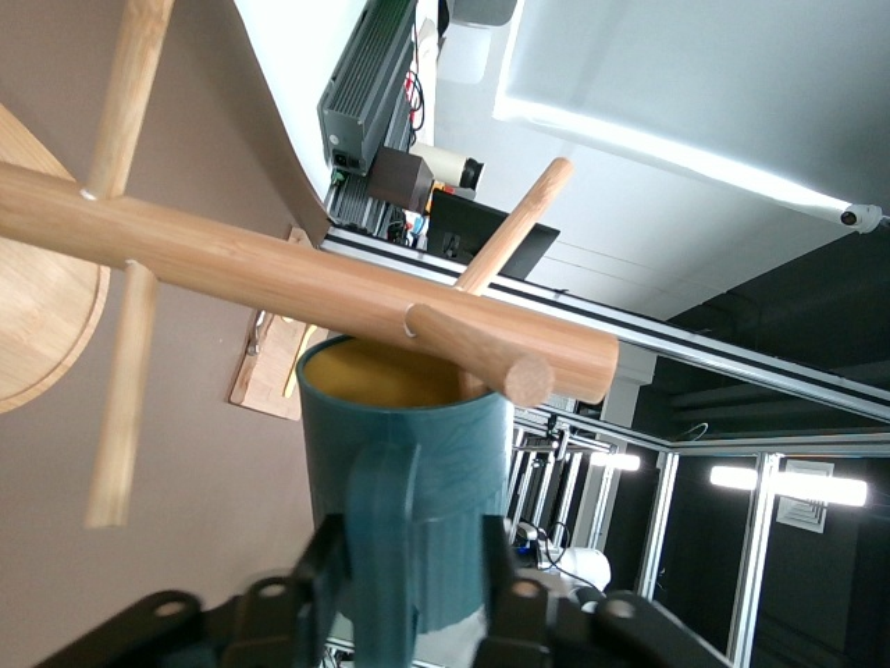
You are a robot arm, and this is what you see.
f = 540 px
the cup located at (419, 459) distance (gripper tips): 3.4 cm
